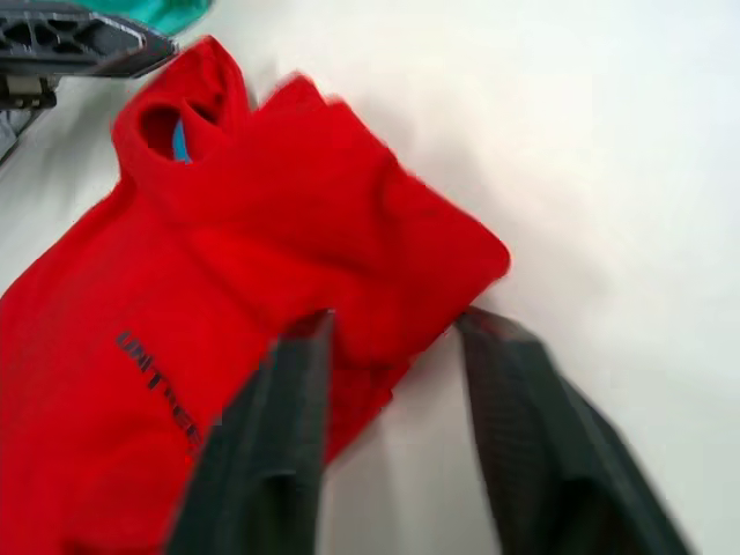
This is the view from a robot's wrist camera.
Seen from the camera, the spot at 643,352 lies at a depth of 99 millimeters.
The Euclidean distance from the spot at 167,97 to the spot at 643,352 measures 188 millimeters.
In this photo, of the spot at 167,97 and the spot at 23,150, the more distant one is the spot at 23,150.
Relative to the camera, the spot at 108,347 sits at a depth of 151 millimeters.
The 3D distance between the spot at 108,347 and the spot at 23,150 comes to 306 millimeters.
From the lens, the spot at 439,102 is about 164 millimeters away.
